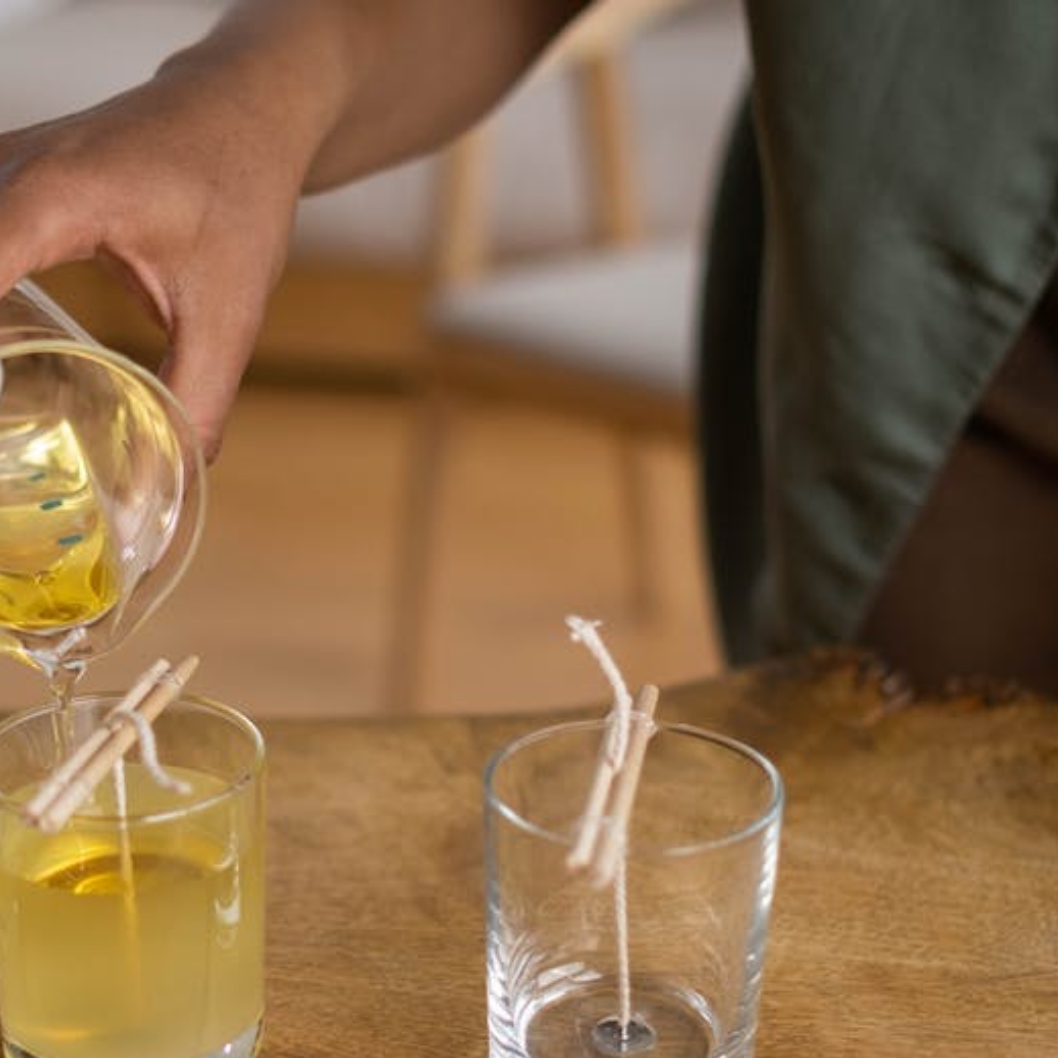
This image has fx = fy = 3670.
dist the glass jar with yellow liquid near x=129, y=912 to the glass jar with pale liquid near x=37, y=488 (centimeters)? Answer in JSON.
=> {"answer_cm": 13.5}
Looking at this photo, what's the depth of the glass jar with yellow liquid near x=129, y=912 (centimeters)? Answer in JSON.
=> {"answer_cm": 93.1}
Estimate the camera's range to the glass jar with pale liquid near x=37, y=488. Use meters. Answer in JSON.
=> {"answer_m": 1.002}
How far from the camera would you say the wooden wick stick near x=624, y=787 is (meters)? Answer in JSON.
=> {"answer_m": 0.930}
